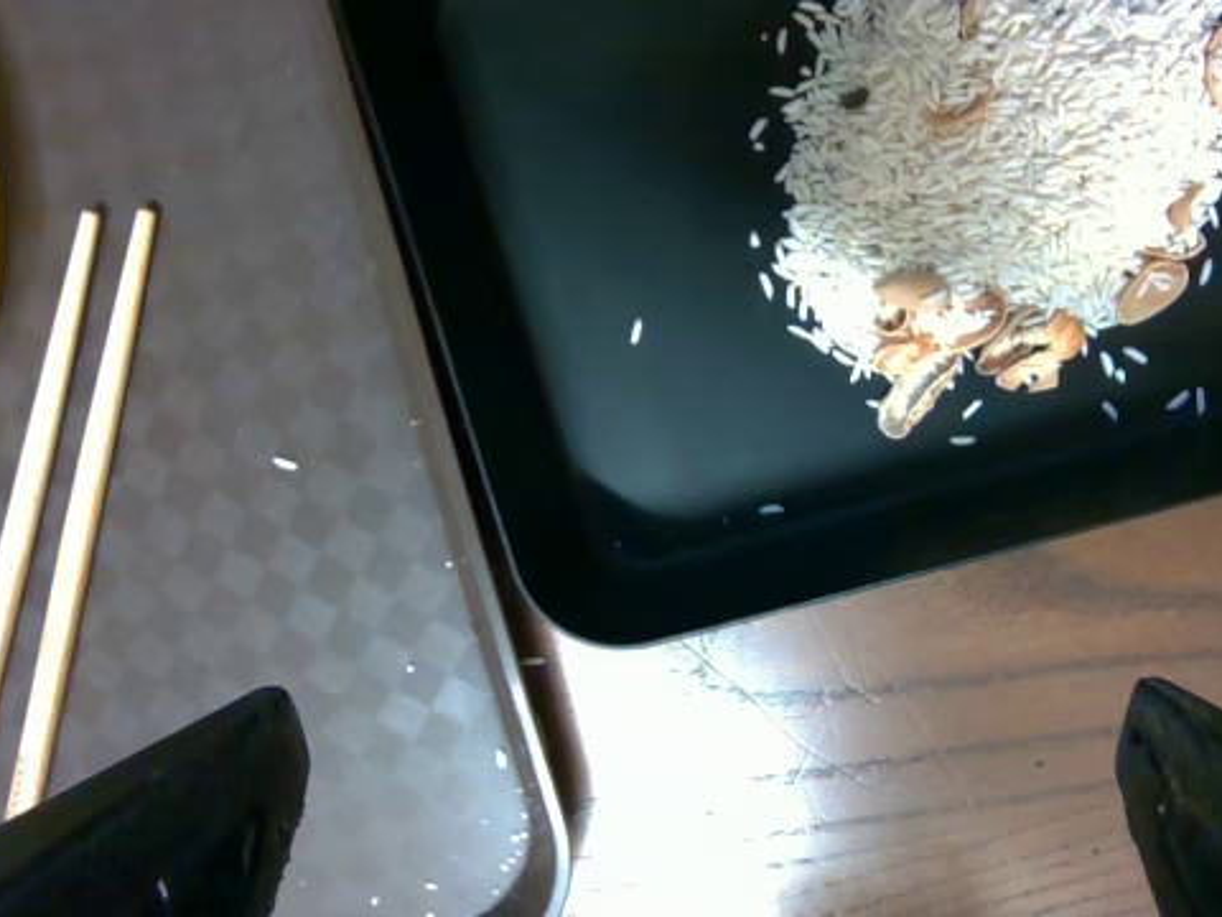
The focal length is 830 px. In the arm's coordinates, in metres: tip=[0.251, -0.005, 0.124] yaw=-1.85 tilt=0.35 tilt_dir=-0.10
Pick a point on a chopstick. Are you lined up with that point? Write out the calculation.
Chopstick: at (16, 546)
Where the gripper would land: (728, 540)
Gap right in the image ~ -0.214 m
Gap up in the image ~ -0.006 m
Image right, in the arm's axes = (cos(yaw), sin(yaw)) = (cos(-1.85), sin(-1.85)) = (-0.276, -0.961)
Image up, in the arm's axes = (-sin(yaw), cos(yaw)) = (0.961, -0.276)
Move = gap right * image right + gap up * image up = -0.214 * (-0.276, -0.961) + (-0.006) * (0.961, -0.276) = (0.053, 0.207) m
Target = tip + move = (0.251, -0.005) + (0.053, 0.207) = (0.304, 0.202) m
Length of the move = sqrt(0.053**2 + 0.207**2) = 0.214 m
Lined up (within 0.02 m)? 0.214 >= 0.02, so no
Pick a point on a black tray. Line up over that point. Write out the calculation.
Black tray: at (581, 189)
Where the gripper would land: (728, 540)
Gap right in the image ~ -0.041 m
Gap up in the image ~ 0.094 m
Image right, in the arm's axes = (cos(yaw), sin(yaw)) = (cos(-1.85), sin(-1.85)) = (-0.276, -0.961)
Image up, in the arm's axes = (-sin(yaw), cos(yaw)) = (0.961, -0.276)
Move = gap right * image right + gap up * image up = -0.041 * (-0.276, -0.961) + 0.094 * (0.961, -0.276) = (0.102, 0.013) m
Target = tip + move = (0.251, -0.005) + (0.102, 0.013) = (0.353, 0.008) m
Length of the move = sqrt(0.102**2 + 0.013**2) = 0.103 m
Lined up already (within 0.02 m)? 0.103 >= 0.02, so no
